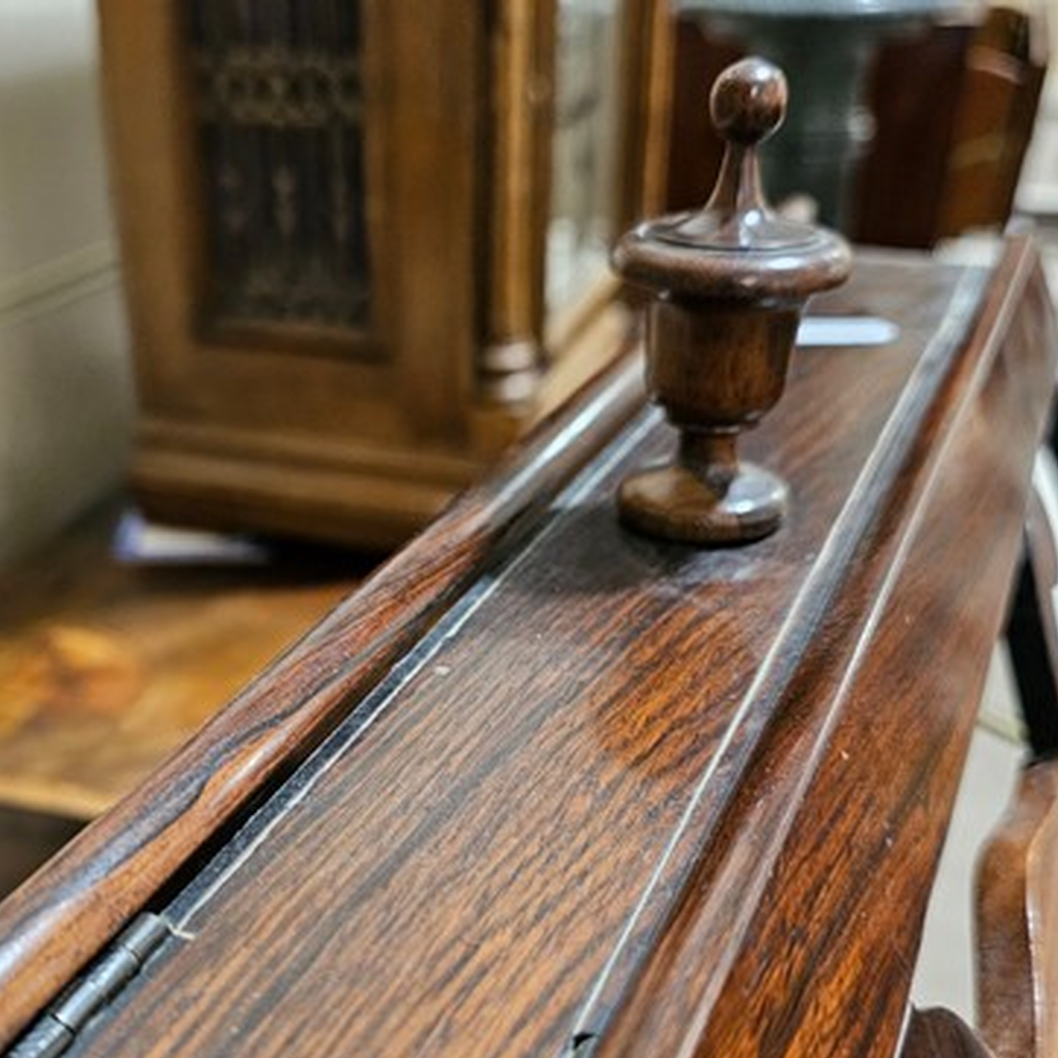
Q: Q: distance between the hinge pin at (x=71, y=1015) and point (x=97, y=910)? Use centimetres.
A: Around 2.5 centimetres, point to point.
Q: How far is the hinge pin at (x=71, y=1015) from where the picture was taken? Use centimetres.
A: Looks like 47.3 centimetres.
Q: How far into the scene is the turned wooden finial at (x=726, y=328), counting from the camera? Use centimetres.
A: Maybe 64.6 centimetres.
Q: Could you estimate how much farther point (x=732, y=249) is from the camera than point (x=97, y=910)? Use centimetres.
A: Estimated 14.3 centimetres.
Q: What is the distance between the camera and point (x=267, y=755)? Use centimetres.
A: I'd estimate 54.6 centimetres.
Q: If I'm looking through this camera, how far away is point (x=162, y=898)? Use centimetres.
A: Estimated at 51.2 centimetres.
